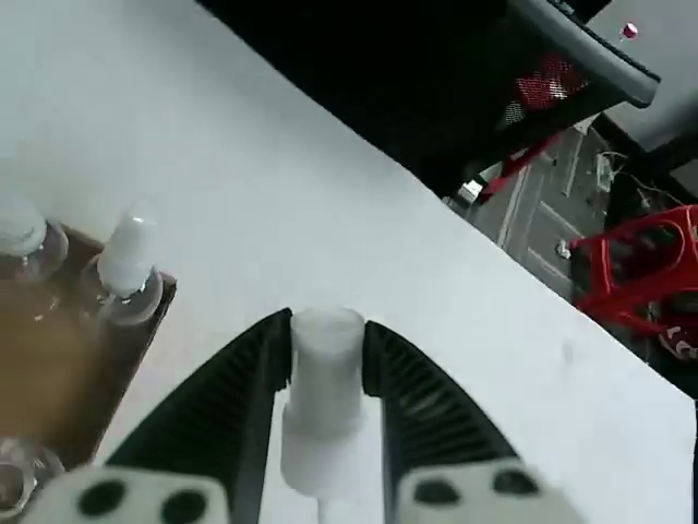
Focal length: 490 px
### How far does the camera sit from the spot at x=10, y=319 in m? Just the number.
0.303

### How far does the camera sit from the spot at x=175, y=48 in m? Just the number.
0.430

### How far does the camera sit from the spot at x=600, y=297 in m? Just the number.
1.558

### How far does the camera sit from the spot at x=623, y=177 in m? Just the number.
1.931

### How far does the camera sit from the spot at x=516, y=324 in m? Just the number.
0.479

